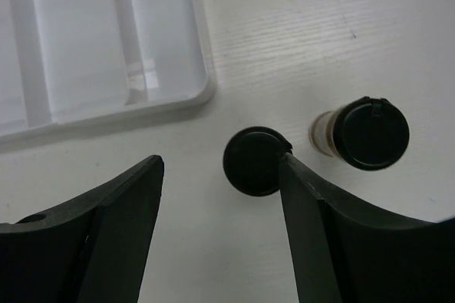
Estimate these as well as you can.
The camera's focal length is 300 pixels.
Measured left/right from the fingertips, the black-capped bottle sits 0.019m to the right.
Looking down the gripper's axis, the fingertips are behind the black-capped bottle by 0.013m.
